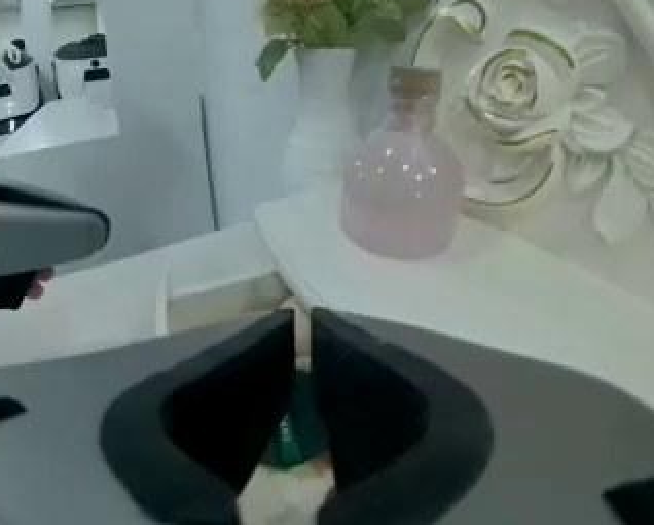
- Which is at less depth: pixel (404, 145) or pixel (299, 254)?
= pixel (404, 145)
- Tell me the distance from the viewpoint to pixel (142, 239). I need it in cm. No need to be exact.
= 87
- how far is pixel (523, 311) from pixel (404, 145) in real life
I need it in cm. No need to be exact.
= 11
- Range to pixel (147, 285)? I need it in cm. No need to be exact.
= 28
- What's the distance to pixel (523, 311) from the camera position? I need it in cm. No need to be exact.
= 15
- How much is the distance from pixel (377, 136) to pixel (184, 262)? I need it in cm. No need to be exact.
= 24
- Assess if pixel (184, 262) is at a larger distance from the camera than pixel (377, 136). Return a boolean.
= true
